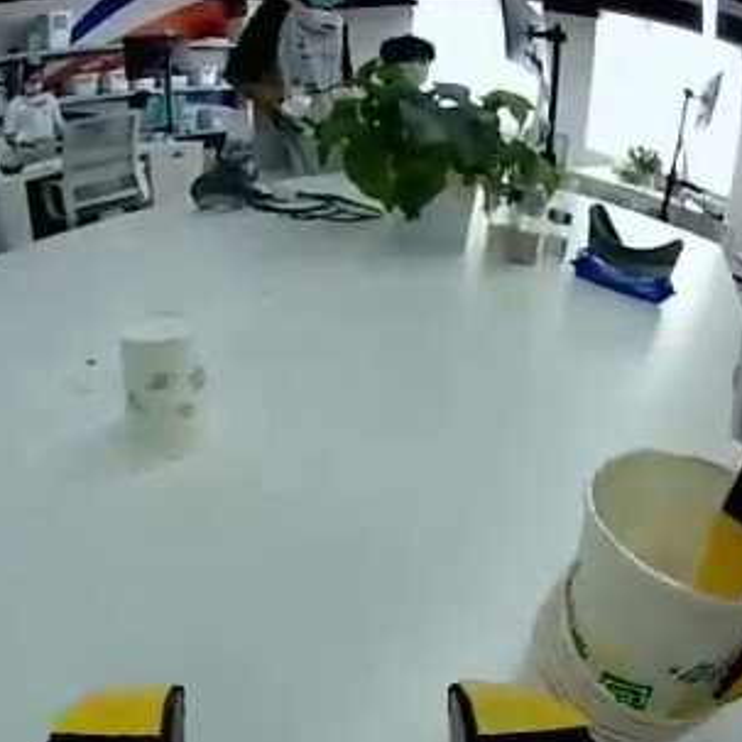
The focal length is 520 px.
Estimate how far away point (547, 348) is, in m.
0.500
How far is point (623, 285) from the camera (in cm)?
66.6
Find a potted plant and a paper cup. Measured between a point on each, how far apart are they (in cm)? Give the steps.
Potted plant: pixel (417, 148), depth ≈ 64.0 cm
Paper cup: pixel (162, 373), depth ≈ 32.0 cm
Gap in the image plane ≈ 44.9 cm
Depth gap = 64.0 − 32.0 = 32.0 cm
Total distance = √(gap in the image plane² + depth gap²) = √(44.9² + 32.0²) = 55.1 cm
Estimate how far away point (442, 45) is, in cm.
448.3
